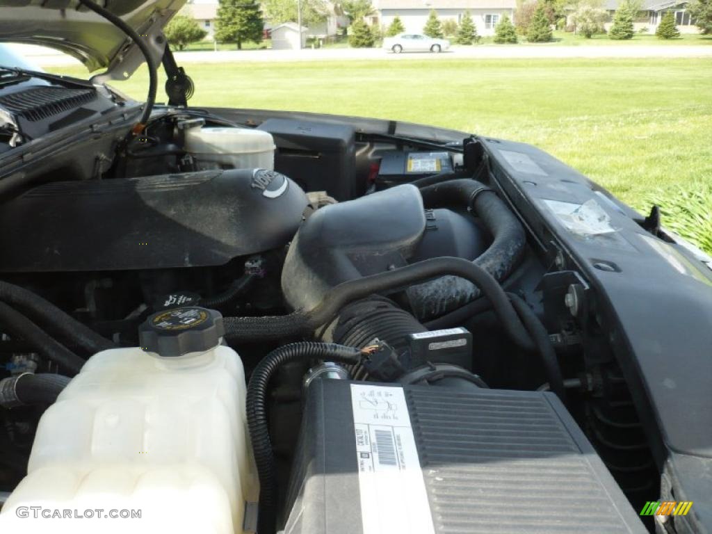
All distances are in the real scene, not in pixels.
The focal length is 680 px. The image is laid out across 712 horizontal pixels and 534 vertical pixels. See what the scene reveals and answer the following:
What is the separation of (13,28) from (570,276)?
162 cm

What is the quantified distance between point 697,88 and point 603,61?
24.1 ft

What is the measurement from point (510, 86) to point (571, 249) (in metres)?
14.5

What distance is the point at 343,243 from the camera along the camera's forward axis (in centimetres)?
148

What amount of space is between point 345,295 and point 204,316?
1.26 ft

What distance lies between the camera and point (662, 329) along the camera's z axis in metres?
1.12

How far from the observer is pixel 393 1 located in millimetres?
44969

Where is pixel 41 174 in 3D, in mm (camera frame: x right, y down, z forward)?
(-755, -221, 1632)

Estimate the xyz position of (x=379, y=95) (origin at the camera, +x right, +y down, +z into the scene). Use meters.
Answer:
(0.47, -3.42, 13.57)

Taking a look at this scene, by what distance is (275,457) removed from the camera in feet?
4.37

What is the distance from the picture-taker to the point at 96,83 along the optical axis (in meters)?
2.50

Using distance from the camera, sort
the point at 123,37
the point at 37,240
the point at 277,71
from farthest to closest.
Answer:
the point at 277,71 → the point at 123,37 → the point at 37,240

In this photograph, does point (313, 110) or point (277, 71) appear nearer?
point (313, 110)

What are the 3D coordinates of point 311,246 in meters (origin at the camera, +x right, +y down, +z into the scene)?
(-0.10, -0.04, 1.49)

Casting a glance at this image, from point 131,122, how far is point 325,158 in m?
0.85

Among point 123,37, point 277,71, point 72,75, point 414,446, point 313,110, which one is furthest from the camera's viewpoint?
point 277,71

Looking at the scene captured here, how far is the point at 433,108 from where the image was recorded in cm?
1182

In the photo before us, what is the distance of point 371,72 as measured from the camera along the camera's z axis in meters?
18.6

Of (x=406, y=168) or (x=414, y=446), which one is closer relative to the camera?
(x=414, y=446)

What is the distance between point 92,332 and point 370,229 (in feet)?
2.06

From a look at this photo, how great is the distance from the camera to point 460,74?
709 inches

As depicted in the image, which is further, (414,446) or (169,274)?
(169,274)

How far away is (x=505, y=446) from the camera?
916 millimetres
